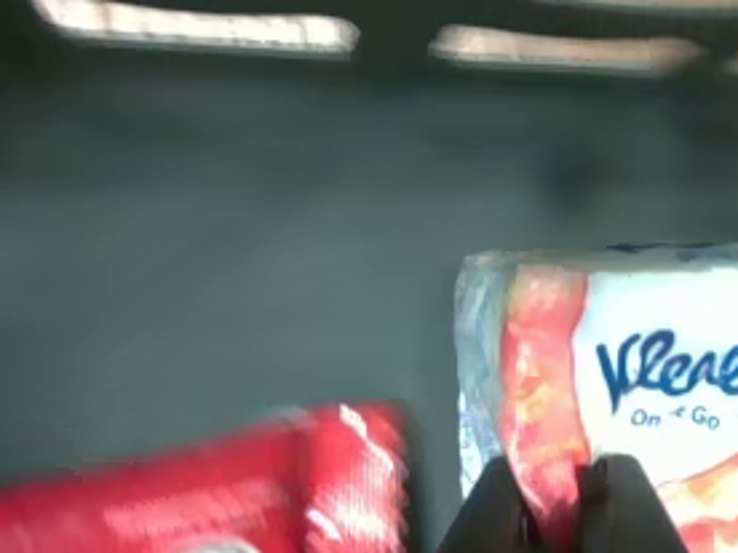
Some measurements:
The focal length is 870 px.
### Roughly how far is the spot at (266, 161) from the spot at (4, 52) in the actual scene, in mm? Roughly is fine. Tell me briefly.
~39 mm

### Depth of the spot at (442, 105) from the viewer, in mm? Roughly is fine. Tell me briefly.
Close to 144 mm.

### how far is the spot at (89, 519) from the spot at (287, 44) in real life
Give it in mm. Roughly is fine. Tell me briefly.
About 73 mm, straight-line.

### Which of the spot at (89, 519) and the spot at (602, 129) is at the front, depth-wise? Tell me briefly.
The spot at (89, 519) is in front.

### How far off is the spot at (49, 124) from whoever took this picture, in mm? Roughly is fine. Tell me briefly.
Around 137 mm.

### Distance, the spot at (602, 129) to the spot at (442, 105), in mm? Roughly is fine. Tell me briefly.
Somewhere around 29 mm.

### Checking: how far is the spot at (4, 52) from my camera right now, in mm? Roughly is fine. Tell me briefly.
136 mm.

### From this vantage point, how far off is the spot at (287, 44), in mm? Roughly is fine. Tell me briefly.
140 mm from the camera.

